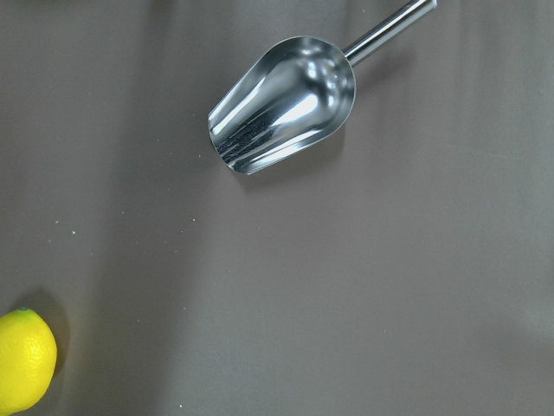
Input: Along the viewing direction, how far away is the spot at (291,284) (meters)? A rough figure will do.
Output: approx. 0.40 meters
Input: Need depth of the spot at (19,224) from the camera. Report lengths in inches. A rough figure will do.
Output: approx. 15 inches
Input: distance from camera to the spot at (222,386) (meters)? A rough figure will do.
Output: approx. 0.39 meters
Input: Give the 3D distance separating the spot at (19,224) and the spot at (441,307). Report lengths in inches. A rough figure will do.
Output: approx. 17 inches
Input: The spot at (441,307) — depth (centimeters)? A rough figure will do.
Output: approx. 40 centimeters
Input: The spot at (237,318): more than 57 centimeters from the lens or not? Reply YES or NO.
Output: NO
